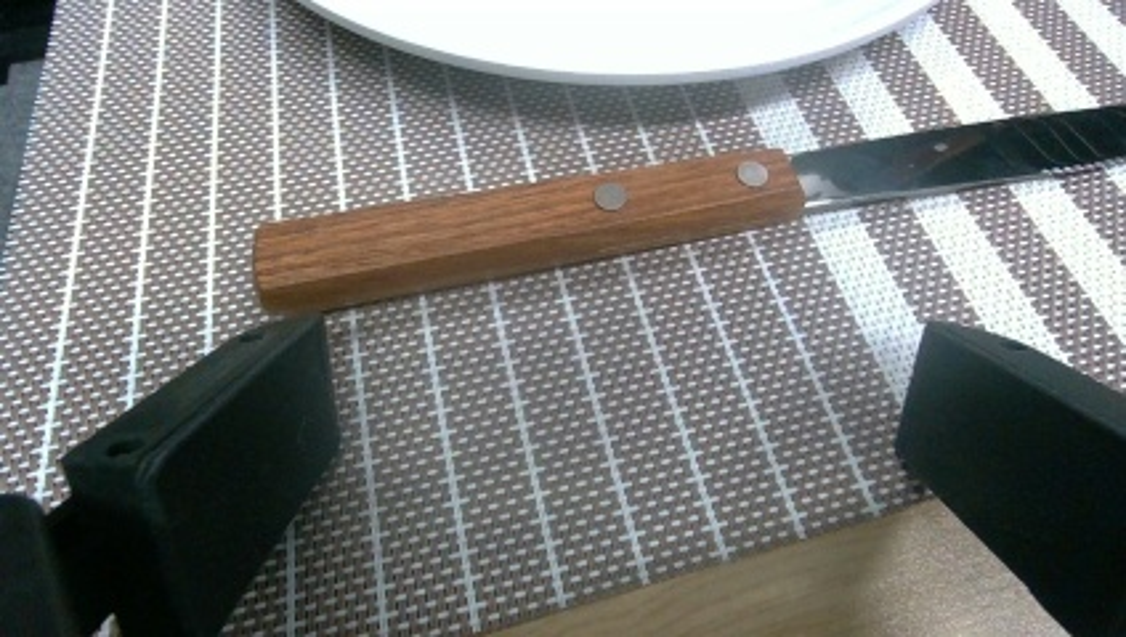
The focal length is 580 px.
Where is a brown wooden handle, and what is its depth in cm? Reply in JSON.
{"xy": [378, 253], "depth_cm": 9.8}
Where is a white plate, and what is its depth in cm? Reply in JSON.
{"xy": [561, 41], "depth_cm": 13.2}
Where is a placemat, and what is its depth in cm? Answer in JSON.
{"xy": [620, 418], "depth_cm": 9.8}
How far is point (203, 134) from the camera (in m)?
0.124
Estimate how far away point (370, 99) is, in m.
0.129
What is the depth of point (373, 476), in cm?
9.3
